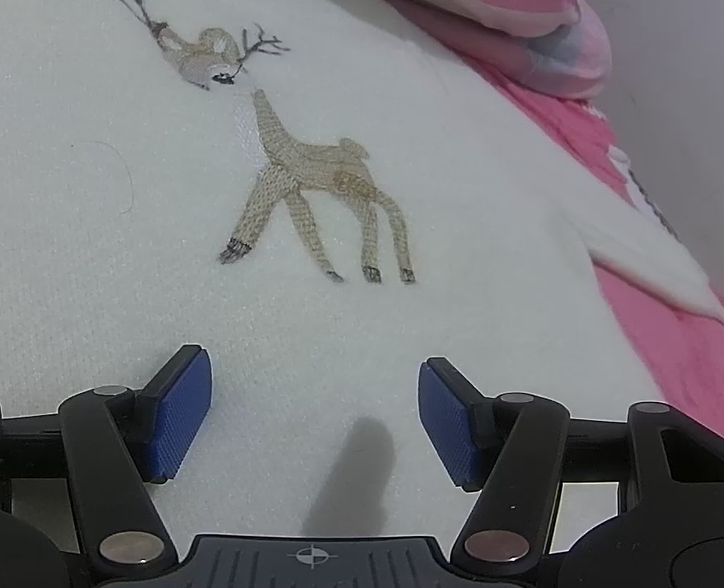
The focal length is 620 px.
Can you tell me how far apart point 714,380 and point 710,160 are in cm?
109.1

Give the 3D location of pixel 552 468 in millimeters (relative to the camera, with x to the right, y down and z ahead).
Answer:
(28, 26, 87)

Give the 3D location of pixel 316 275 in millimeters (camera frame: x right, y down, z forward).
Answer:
(-15, -6, 208)

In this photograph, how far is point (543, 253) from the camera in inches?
13.11

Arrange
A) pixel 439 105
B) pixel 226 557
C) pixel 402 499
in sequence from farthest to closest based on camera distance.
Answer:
pixel 439 105 > pixel 402 499 > pixel 226 557

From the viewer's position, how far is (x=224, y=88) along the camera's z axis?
243 mm

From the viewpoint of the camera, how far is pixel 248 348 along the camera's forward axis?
0.555ft

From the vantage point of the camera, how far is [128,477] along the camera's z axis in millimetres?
80

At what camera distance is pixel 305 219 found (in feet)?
0.737

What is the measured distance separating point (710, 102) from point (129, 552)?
5.338ft

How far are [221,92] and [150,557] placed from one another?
211 mm

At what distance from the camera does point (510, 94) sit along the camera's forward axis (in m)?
0.583

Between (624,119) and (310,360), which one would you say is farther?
(624,119)

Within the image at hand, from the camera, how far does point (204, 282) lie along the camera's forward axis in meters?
0.174

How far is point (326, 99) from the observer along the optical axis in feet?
0.962

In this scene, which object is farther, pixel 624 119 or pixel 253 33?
pixel 624 119

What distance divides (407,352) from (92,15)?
17.8 cm

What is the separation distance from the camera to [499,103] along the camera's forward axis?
480 millimetres

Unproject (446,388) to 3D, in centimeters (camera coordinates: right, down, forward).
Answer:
(1.8, 2.0, 12.9)

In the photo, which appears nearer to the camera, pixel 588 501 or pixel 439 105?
pixel 588 501

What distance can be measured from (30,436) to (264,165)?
0.156 m

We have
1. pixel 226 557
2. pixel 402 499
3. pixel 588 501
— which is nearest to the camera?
pixel 226 557
